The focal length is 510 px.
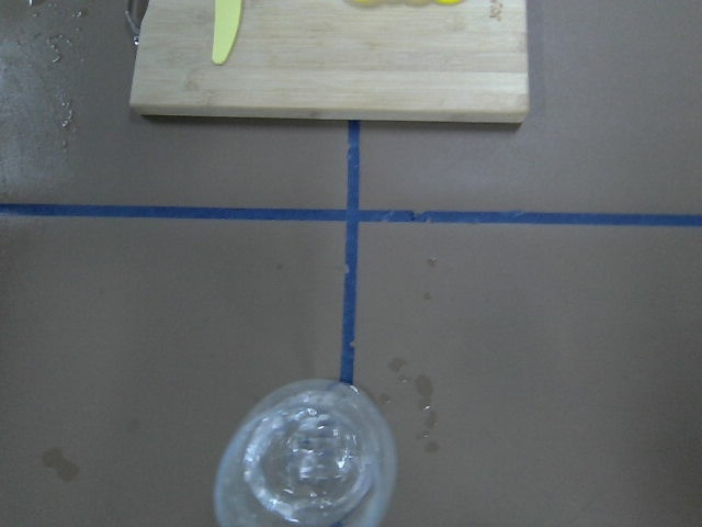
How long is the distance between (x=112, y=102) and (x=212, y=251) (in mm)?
165

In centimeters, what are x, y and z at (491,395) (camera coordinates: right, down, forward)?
(10.5, 10.1, 38.3)

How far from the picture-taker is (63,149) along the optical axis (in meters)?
0.434

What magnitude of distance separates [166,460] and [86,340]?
11.3 cm

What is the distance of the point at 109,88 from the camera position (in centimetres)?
44.4

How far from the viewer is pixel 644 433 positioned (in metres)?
0.375

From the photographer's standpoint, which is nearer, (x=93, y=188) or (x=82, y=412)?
(x=82, y=412)

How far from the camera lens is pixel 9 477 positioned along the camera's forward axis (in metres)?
0.381

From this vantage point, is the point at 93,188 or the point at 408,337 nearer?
the point at 408,337

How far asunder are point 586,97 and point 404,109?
0.157 meters

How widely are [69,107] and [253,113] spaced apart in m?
0.166

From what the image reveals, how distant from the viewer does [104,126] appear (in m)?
0.437

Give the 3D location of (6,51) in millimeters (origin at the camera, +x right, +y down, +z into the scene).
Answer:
(-313, -190, 455)

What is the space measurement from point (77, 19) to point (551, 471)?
0.552 metres

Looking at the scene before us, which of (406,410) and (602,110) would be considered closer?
(406,410)

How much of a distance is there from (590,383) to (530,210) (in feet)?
0.464

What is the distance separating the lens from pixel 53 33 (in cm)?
45.8

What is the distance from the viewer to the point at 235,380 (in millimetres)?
390

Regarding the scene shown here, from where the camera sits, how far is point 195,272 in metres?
0.408

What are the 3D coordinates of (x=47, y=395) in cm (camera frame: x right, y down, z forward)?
(-23.6, 10.4, 39.2)

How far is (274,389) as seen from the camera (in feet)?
1.273
